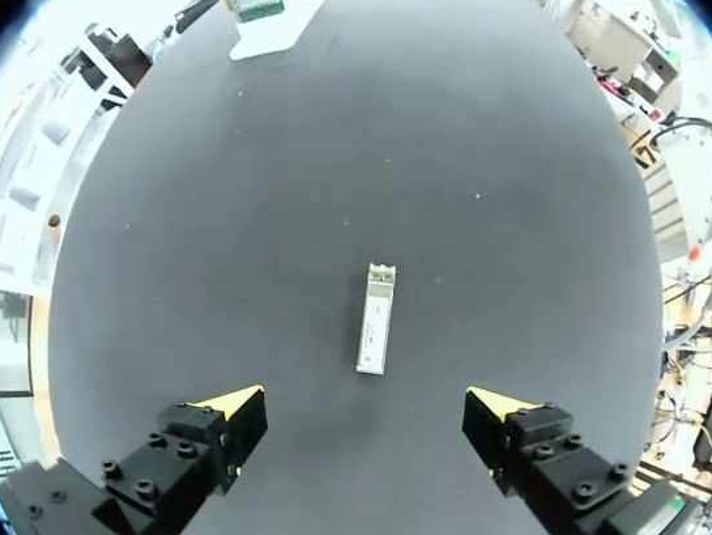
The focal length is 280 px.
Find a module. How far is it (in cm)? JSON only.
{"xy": [376, 317], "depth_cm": 13.8}
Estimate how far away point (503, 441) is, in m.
0.067
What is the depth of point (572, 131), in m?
0.161
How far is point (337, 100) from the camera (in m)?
0.176
